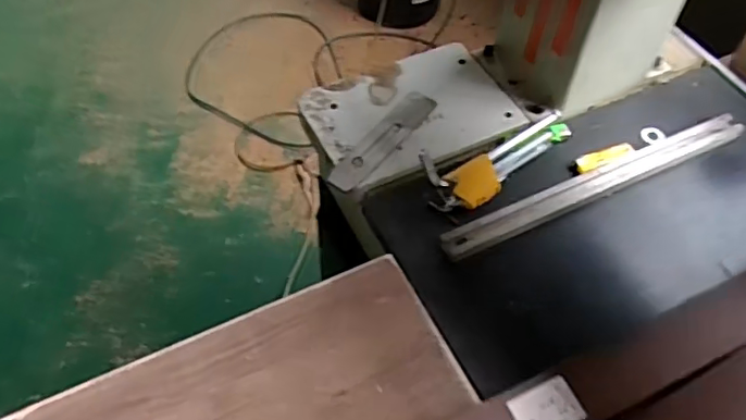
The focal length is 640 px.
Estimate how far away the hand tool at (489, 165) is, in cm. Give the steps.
Edges: (428, 179), (571, 135)
Real size parallel to the image plane ≈ 17.1 cm
Size in the image = sqrt((571 - 428)^2 + (179 - 135)^2) = 150 px
Depth = focal length * real size / size in the image = 640 * 17.1 / 150 = 73.0 cm
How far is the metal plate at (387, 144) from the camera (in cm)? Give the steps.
Edges: (335, 187), (427, 96)
Real size parallel to the image plane ≈ 15.7 cm
Size in the image = sqrt((427 - 335)^2 + (187 - 96)^2) = 129 px
Depth = focal length * real size / size in the image = 640 * 15.7 / 129 = 77.9 cm
